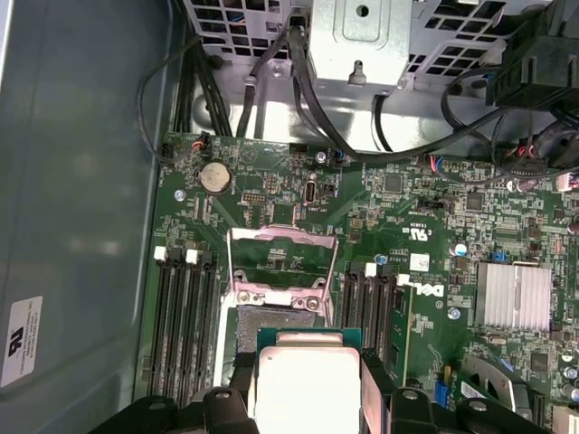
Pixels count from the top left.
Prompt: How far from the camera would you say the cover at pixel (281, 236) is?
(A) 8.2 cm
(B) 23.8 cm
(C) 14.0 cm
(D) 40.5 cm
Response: B

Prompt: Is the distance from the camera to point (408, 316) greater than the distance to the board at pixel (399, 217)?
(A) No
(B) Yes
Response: A

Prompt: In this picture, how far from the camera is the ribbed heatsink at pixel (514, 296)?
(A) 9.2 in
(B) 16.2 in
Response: A

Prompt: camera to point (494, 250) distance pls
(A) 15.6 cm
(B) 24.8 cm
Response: B

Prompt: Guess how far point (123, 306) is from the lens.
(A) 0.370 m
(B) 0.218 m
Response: B

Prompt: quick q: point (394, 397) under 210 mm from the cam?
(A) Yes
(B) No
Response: A

